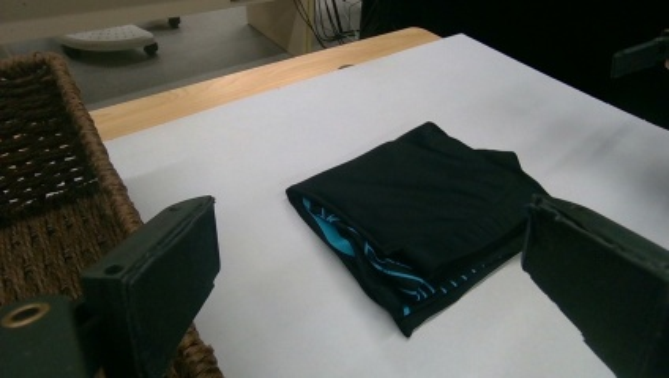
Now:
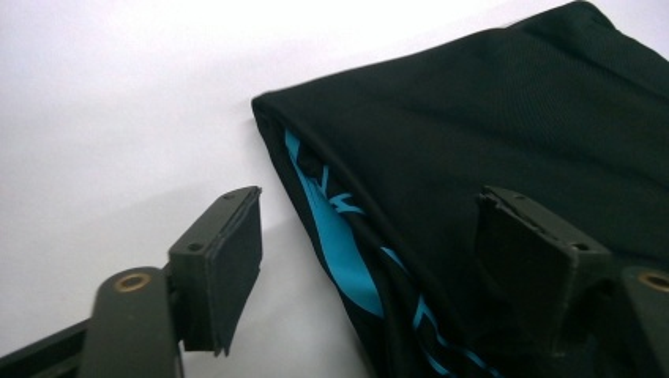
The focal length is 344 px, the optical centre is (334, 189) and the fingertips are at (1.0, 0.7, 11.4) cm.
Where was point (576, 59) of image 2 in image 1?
[425, 149]
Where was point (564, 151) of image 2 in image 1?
[421, 186]
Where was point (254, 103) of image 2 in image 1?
[287, 190]
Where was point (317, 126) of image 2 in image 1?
[316, 192]
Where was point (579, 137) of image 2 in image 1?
[427, 180]
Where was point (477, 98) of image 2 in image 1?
[382, 172]
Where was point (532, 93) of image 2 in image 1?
[406, 166]
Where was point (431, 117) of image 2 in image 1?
[362, 182]
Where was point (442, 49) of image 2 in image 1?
[365, 154]
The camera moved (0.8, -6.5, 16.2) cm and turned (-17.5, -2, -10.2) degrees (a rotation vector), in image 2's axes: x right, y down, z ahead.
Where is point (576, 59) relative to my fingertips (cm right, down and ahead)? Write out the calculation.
Match in image 1: (425, 149)
Lens distortion: small
With the camera's turn undone = (425, 149) rotated by (17.5, 2, 10.2) degrees = (462, 55)
Disparity in x = 462 - 576 = -114 px
Pixels from centre = 462 - 334 = 128 px
Depth = (focal length * move right - pixels from centre * move ahead) / disparity = (344 * 0.8 - 128 * 16.2) / (-114) = (275.2 - 2073.6) / (-114) = -1798.4 / (-114) = 15.8 cm
Right of the camera: about 11.3 cm
Down from the camera: about -6.1 cm
From the fingertips = (right, down, depth) - fingertips = (11.3, -6.1, 15.8) - (1.0, 0.7, 11.4) = (10.3, -6.8, 4.4) cm
Between the fingers? no
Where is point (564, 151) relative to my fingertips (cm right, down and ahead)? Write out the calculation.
Match in image 1: (421, 186)
Lens distortion: small
With the camera's turn undone = (421, 186) rotated by (17.5, 2, 10.2) degrees = (447, 95)
Disparity in x = 447 - 564 = -117 px
Pixels from centre = 447 - 334 = 113 px
Depth = (focal length * move right - pixels from centre * move ahead) / disparity = (344 * 0.8 - 113 * 16.2) / (-117) = (275.2 - 1830.6) / (-117) = -1555.4 / (-117) = 13.3 cm
Right of the camera = (x - centre x) * depth / focal length = (564 - 334) * 13.3 / 344 = 8.9 cm
Down from the camera = (y - centre y) * depth / focal length = (151 - 189) * 13.3 / 344 = -1.5 cm
From the fingertips = (right, down, depth) - fingertips = (8.9, -1.5, 13.3) - (1.0, 0.7, 11.4) = (7.9, -2.2, 1.9) cm
Between the fingers? no
